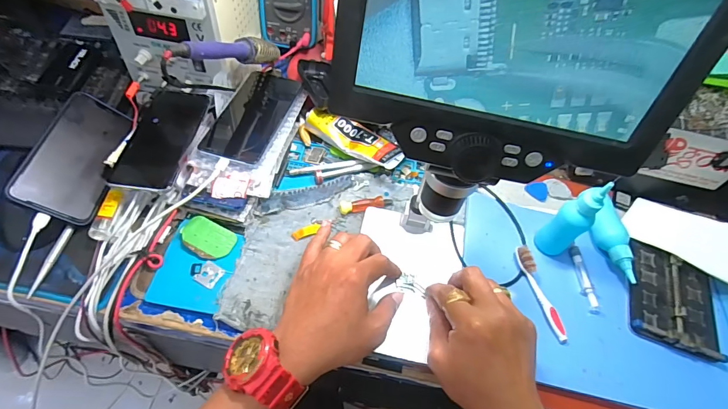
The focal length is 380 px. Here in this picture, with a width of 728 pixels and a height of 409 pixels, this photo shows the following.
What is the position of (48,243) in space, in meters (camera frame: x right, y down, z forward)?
(-0.343, 0.042, 0.414)

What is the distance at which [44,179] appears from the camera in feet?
1.369

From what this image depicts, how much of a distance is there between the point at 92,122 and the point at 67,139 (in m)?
0.038

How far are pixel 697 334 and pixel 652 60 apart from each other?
14.43 inches

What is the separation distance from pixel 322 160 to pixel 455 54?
33.6 cm

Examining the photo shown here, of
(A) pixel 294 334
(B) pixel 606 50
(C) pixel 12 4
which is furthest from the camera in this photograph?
(C) pixel 12 4

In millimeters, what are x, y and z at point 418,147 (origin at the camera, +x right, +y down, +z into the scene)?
(33, -35, 235)

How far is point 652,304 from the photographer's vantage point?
0.425 m

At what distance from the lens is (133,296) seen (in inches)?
15.85

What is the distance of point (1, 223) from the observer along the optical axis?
0.415 metres

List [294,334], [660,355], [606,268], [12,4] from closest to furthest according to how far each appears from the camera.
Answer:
[294,334] → [660,355] → [606,268] → [12,4]

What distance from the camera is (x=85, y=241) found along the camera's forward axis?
0.427m

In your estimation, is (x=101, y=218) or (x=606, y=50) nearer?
(x=606, y=50)

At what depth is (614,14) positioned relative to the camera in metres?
0.176

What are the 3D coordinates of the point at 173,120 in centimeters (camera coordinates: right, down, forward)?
(-30.1, -13.2, 60.0)

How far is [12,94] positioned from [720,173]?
91.1 cm

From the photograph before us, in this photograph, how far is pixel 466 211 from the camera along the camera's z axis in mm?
474

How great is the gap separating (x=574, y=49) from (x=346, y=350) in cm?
27.5

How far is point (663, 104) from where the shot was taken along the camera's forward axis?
194 millimetres

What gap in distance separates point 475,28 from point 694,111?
39.3 cm

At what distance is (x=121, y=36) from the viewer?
19.37 inches

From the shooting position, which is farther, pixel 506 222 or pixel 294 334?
pixel 506 222

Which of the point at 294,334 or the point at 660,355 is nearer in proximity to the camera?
the point at 294,334
